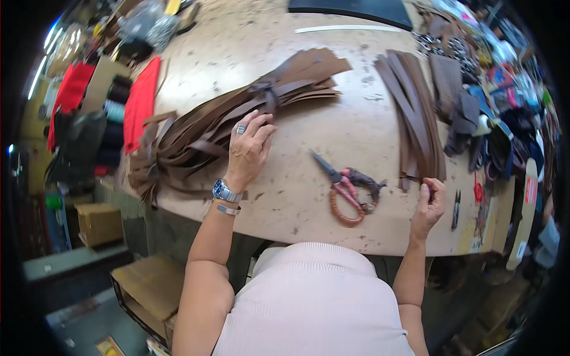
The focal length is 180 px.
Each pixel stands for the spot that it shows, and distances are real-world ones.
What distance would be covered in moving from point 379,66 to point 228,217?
0.485m

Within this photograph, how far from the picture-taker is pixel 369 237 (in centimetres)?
36.7

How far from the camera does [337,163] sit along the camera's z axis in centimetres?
37.5

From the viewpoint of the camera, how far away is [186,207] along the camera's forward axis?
42.1cm

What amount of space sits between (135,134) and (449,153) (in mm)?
962

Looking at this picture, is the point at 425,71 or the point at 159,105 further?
the point at 159,105

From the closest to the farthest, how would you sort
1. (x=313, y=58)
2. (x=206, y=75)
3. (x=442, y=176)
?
(x=442, y=176)
(x=313, y=58)
(x=206, y=75)

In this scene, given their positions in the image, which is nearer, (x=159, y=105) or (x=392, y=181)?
(x=392, y=181)

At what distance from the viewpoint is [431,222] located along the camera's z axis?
0.779ft

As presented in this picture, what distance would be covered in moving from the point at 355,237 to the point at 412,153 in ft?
0.739

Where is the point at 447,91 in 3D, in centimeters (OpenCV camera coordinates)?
(40.7, -22.6, 28.7)

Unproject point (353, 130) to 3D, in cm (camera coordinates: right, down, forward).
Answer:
(14.0, -10.9, 37.0)

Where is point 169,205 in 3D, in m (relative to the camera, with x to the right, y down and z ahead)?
(-0.337, 0.071, 0.431)

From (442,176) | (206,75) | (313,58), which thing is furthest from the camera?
(206,75)

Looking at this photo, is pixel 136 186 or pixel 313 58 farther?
pixel 136 186

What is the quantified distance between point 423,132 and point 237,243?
113.9 centimetres

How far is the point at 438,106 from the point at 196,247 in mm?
613

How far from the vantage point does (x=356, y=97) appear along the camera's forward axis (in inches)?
14.26

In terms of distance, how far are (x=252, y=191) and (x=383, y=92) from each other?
0.388 meters

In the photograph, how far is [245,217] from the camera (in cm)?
40.6

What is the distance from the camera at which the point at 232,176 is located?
0.976ft

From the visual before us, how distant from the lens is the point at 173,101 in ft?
1.433

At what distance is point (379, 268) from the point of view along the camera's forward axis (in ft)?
1.387
